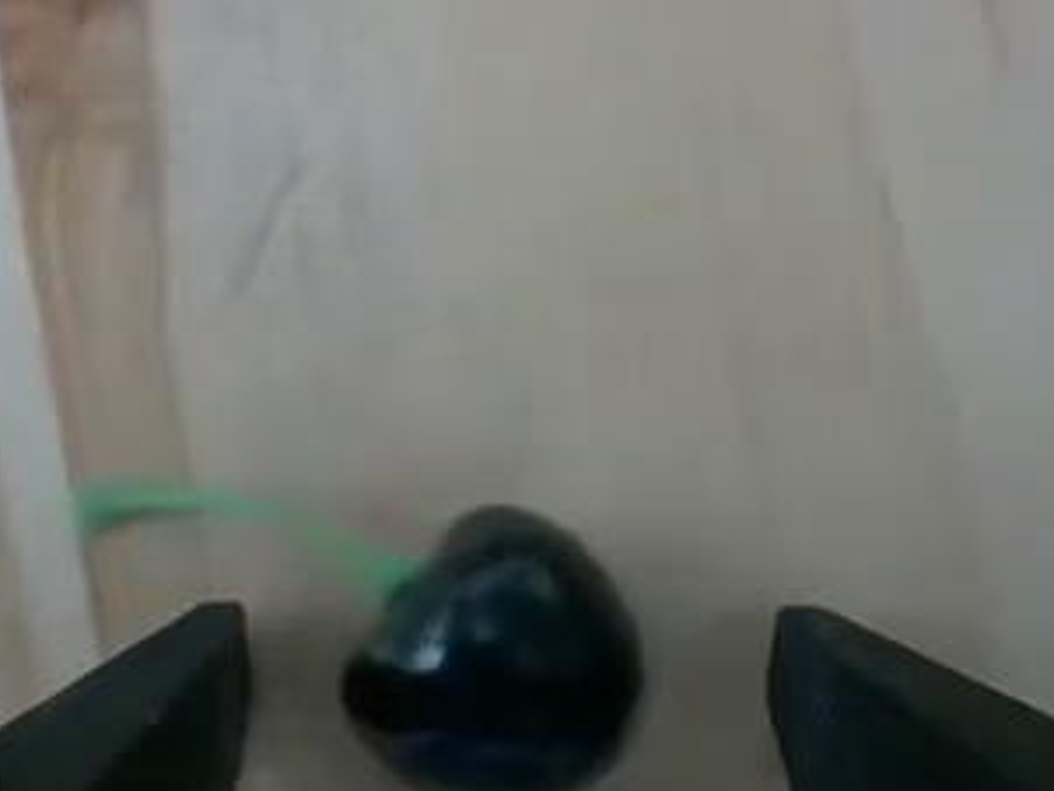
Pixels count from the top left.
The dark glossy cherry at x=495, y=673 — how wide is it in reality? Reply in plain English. Looks like 1.0 inches.
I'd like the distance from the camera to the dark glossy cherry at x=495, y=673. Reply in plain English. I'd estimate 3.9 inches.
